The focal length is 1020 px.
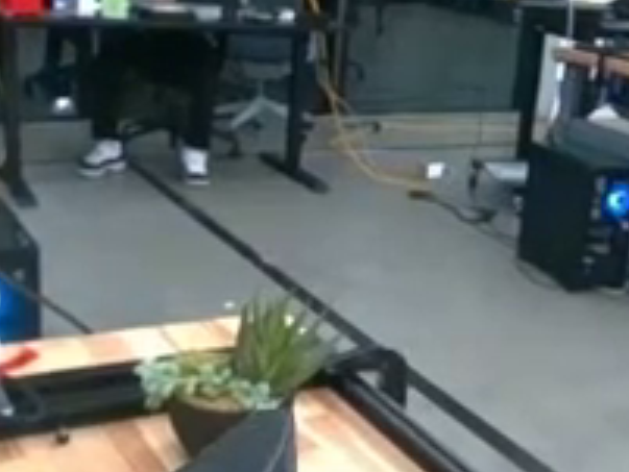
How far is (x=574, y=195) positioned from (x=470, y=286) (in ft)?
1.612

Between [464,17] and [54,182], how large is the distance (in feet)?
7.659

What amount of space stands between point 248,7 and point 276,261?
1409 millimetres

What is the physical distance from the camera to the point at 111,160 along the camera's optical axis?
15.809 feet

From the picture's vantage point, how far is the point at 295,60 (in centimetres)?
489.0

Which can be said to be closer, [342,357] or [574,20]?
[342,357]

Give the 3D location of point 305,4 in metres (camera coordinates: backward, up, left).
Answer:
(-4.849, 1.075, 0.031)

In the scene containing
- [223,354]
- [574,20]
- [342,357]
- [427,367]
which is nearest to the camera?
[223,354]

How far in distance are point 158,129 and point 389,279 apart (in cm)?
164.9

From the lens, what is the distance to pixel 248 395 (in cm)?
75.4

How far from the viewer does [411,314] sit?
11.014ft

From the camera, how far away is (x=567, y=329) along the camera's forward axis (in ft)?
10.855

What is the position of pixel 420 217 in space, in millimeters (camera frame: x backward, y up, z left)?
(-4472, 78, -475)

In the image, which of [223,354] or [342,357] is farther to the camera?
[342,357]

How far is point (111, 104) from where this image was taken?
4755 mm

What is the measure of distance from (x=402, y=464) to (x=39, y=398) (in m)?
0.296

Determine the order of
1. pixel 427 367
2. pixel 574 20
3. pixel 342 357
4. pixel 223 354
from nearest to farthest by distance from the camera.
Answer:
pixel 223 354 < pixel 342 357 < pixel 427 367 < pixel 574 20

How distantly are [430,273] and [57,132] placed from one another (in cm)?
205.9

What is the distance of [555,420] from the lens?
8.786ft

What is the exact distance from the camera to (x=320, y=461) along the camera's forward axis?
80.4 centimetres

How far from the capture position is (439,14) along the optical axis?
5.448m

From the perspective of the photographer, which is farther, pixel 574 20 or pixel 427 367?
pixel 574 20

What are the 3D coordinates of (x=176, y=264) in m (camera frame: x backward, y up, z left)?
(-3.676, -0.105, 0.479)
